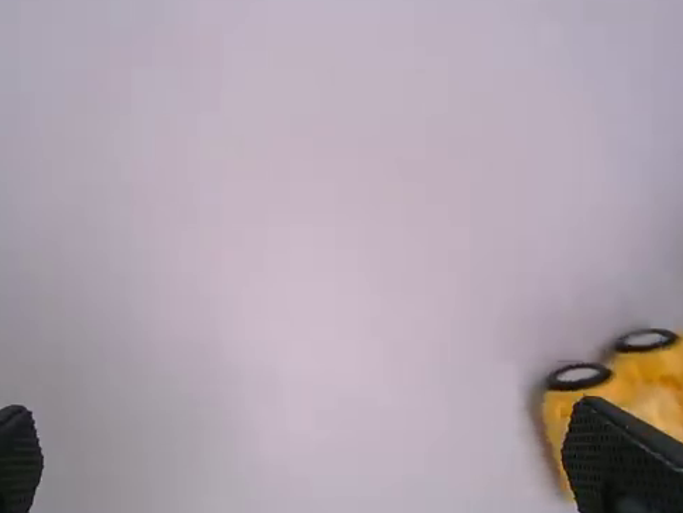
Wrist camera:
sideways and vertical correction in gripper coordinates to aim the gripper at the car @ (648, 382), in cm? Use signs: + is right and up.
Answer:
(16.1, -10.2)
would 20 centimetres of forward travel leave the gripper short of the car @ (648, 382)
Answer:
nope
